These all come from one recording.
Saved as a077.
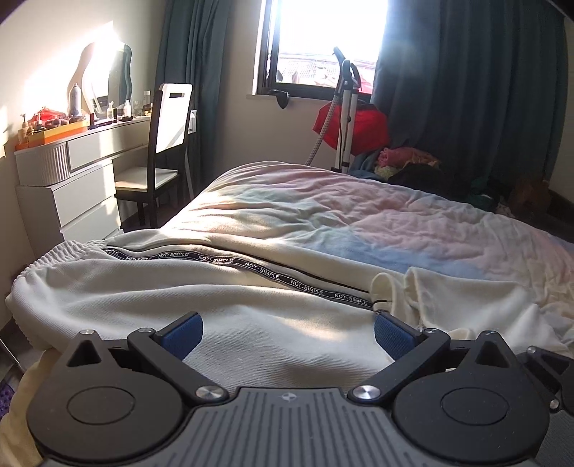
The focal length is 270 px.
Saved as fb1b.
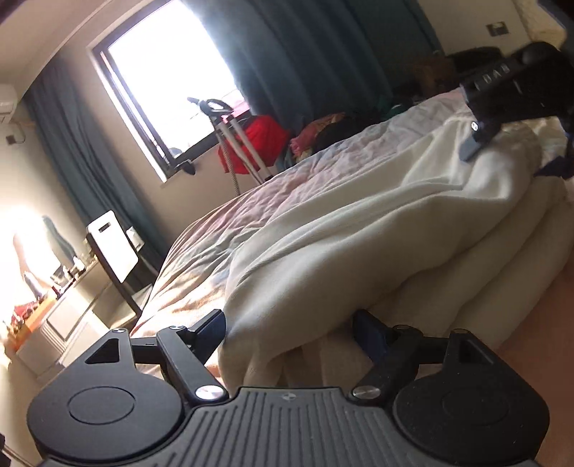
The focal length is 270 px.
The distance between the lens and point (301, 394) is 60 millimeters.
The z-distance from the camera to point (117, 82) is 1416 millimeters.
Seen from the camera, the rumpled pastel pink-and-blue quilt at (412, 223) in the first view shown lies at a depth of 567 millimeters.
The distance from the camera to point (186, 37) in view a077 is 1327 millimeters.
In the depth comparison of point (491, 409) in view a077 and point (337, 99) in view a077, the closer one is point (491, 409) in view a077.
